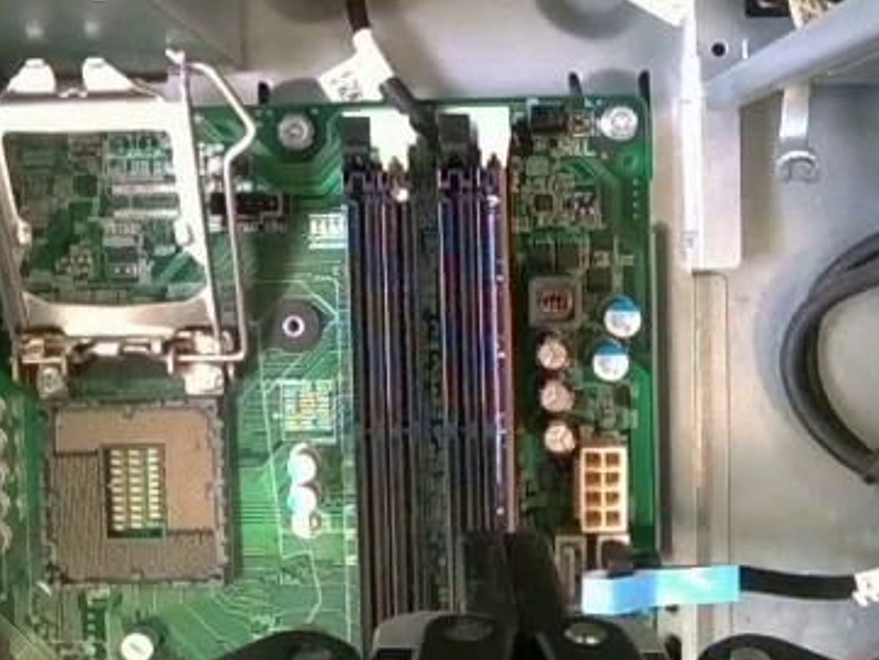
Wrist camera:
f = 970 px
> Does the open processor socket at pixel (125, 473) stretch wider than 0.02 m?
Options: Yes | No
Yes
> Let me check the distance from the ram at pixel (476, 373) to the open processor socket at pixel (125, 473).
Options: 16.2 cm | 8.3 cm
8.3 cm
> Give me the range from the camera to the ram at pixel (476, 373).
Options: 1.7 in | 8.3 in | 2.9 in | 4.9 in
8.3 in
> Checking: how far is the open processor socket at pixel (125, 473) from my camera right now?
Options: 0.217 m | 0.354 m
0.217 m
